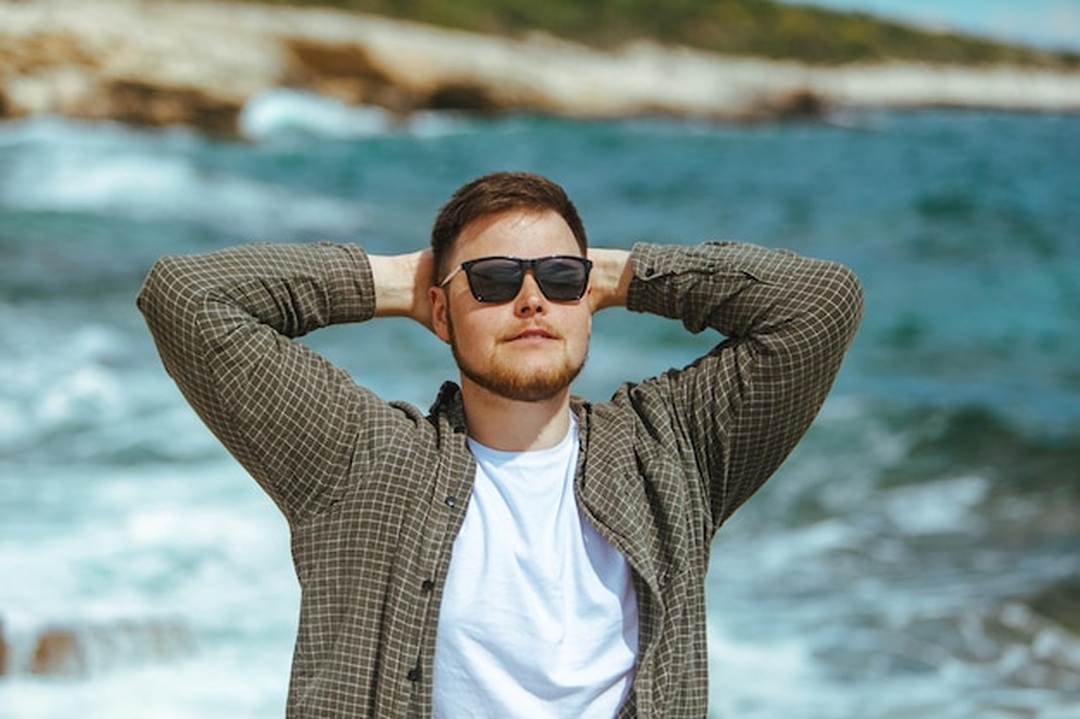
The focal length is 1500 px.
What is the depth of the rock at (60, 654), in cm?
546.9
